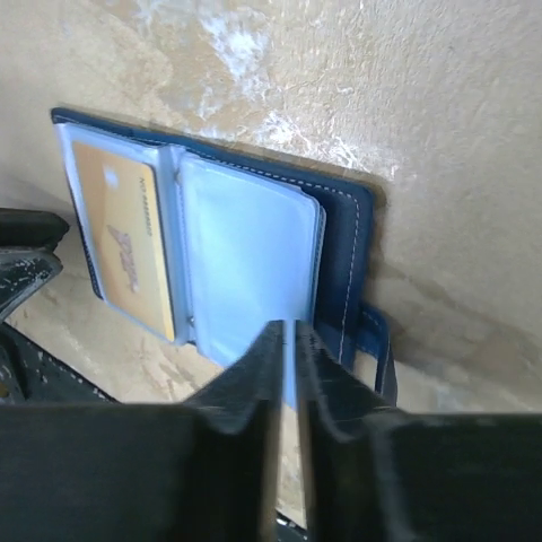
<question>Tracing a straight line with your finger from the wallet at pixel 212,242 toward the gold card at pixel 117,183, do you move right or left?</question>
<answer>Left</answer>
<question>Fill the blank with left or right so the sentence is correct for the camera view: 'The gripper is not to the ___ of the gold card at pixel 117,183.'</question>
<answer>Left</answer>
